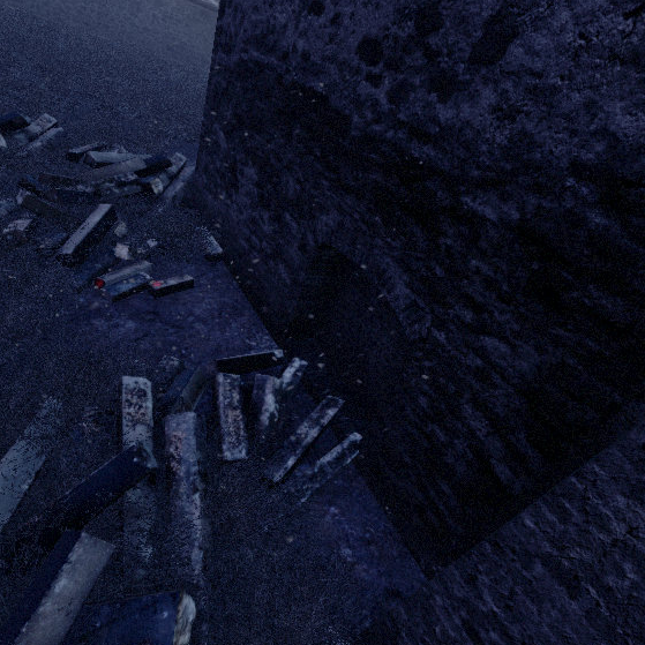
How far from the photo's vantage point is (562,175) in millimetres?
1794

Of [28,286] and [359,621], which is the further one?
[28,286]

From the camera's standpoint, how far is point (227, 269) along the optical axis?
16.8ft

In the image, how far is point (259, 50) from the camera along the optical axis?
3940 mm

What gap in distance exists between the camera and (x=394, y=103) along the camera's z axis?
255 centimetres

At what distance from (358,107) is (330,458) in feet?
9.08

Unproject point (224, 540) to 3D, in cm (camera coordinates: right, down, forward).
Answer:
(-61, 136, 226)

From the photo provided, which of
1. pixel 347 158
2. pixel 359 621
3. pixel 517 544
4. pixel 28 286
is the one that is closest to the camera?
pixel 517 544

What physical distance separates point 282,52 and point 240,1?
1.35m

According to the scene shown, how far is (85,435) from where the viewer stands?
230cm

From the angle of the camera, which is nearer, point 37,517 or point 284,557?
point 37,517

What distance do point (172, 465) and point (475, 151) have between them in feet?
8.48

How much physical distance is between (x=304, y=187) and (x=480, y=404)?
2.43 m

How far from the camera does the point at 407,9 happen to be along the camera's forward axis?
240cm

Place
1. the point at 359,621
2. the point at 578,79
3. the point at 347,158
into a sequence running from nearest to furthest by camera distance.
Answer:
the point at 578,79 < the point at 359,621 < the point at 347,158

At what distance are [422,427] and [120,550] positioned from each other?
1975mm

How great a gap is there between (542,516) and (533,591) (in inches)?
10.9

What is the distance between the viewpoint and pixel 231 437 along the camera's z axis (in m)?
2.63

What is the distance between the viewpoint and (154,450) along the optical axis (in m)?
2.31

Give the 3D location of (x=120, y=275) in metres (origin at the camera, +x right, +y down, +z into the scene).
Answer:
(-2.23, -0.52, 4.02)

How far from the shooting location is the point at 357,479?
3.17 m

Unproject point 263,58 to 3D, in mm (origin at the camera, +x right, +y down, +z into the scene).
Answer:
(-617, -2743, 3869)

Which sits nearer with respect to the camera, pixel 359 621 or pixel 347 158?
pixel 359 621
